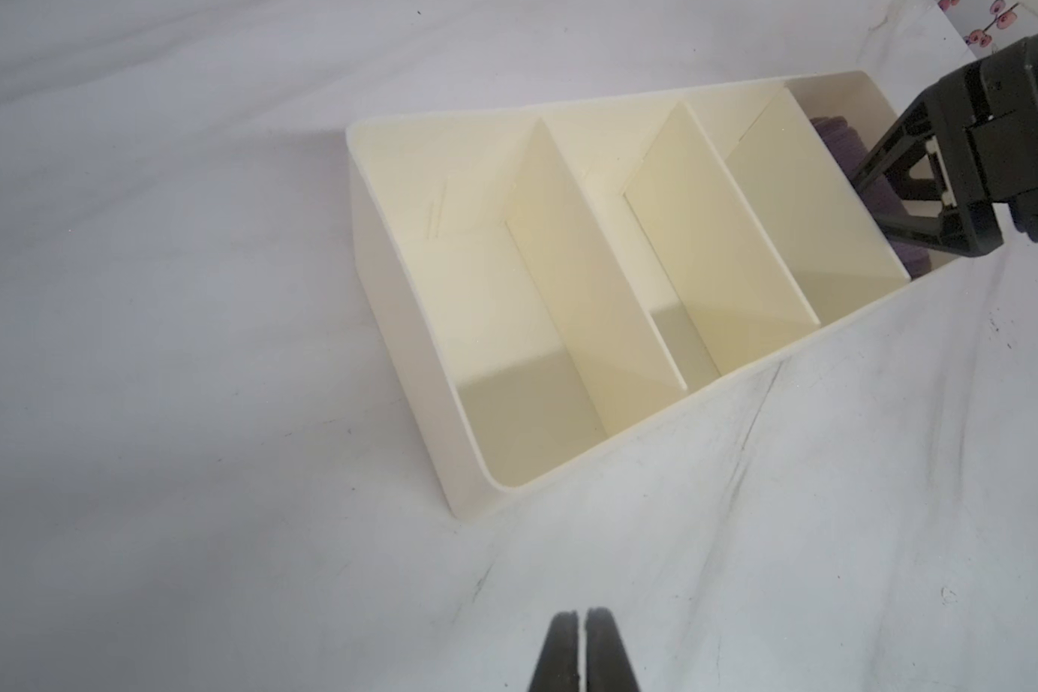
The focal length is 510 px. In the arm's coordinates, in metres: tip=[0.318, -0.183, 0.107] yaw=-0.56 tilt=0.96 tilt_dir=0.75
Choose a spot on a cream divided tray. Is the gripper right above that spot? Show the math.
Cream divided tray: at (609, 249)
Going straight down, the gripper lands at: (483, 633)
Gap right in the picture ≈ 0.024 m
Gap up in the picture ≈ 0.118 m
Picture right, in the arm's axes = (cos(yaw), sin(yaw)) = (cos(-0.56), sin(-0.56)) = (0.847, -0.531)
Picture up, in the arm's axes = (-sin(yaw), cos(yaw)) = (0.531, 0.847)
Move = gap right · picture right + gap up · picture up = 0.024 · (0.847, -0.531) + 0.118 · (0.531, 0.847) = (0.083, 0.087) m
Target = tip + move = (0.318, -0.183) + (0.083, 0.087) = (0.401, -0.096) m
Length of the move = √(0.083² + 0.087²) = 0.120 m
Lined up (within 0.02 m)? 0.120 ≥ 0.02, so no
